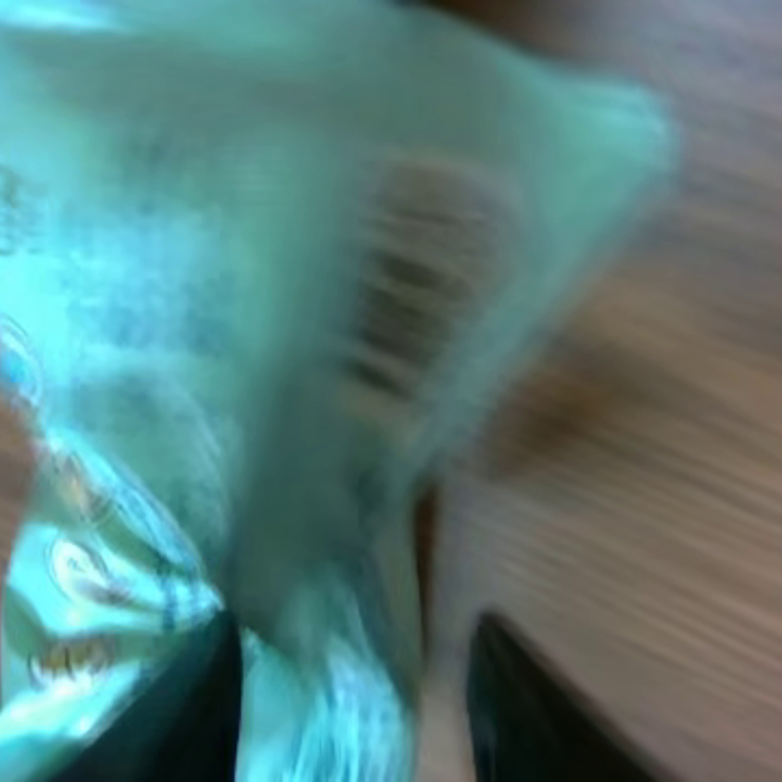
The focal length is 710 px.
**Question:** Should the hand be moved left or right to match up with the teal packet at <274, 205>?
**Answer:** Left.

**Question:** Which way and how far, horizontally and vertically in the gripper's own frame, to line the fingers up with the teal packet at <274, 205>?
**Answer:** Left 1.0 centimeters, then up 5.4 centimeters.

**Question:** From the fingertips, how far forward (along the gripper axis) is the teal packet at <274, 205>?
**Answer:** 2.3 centimeters.

